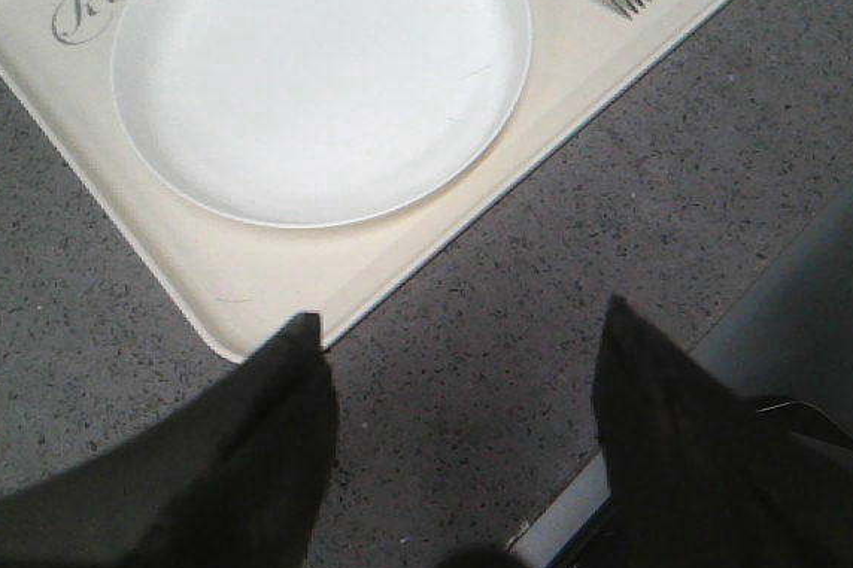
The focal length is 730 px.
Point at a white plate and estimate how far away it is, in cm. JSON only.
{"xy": [322, 52], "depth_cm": 33.9}
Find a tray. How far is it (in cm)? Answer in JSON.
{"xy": [236, 276], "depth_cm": 29.7}
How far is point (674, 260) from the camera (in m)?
0.294
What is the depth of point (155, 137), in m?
0.315
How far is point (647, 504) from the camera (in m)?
0.096
